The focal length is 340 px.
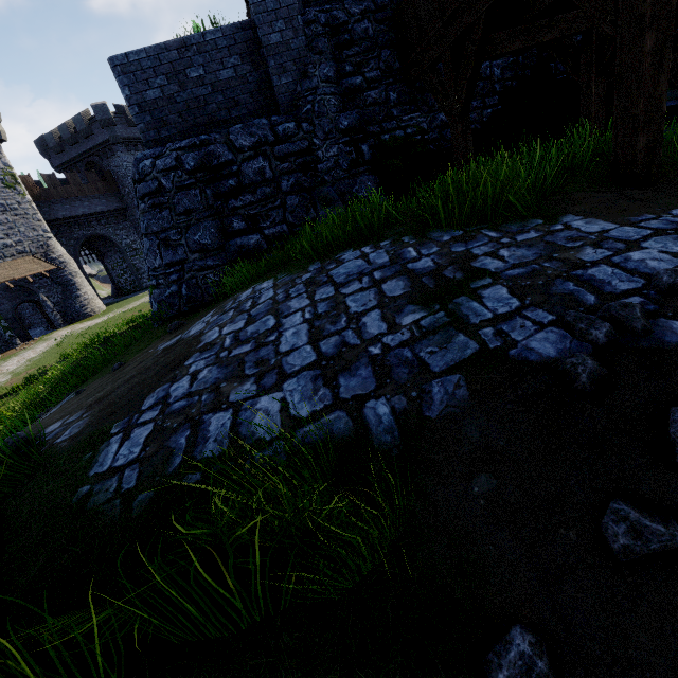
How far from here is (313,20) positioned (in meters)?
7.66

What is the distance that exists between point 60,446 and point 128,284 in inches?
1676

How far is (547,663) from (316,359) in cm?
191

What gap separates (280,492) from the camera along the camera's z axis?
1487 mm

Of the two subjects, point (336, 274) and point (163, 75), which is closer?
point (336, 274)

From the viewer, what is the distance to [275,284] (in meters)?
4.30

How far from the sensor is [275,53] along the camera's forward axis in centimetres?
763

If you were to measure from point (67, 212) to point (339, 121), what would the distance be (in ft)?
115

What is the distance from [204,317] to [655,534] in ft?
16.0

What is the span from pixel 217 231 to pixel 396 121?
17.2 ft

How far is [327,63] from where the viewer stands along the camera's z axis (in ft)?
25.8

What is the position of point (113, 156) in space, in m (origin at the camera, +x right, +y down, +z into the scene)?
(-22.81, -18.51, 34.34)

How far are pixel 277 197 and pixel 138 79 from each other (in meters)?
3.92

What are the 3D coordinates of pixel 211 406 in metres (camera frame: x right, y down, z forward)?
(-0.91, 0.48, 2.43)

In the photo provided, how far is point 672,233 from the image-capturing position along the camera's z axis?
99.0 inches

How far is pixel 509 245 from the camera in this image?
119 inches

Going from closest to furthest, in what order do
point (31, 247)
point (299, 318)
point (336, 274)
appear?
point (299, 318)
point (336, 274)
point (31, 247)

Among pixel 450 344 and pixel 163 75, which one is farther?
pixel 163 75

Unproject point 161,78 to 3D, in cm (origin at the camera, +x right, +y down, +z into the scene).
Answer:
(-402, -589, 768)

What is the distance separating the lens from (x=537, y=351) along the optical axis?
1941 millimetres

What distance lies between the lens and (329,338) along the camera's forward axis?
272cm

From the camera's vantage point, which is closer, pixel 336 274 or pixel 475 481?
pixel 475 481

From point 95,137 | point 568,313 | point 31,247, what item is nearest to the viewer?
point 568,313
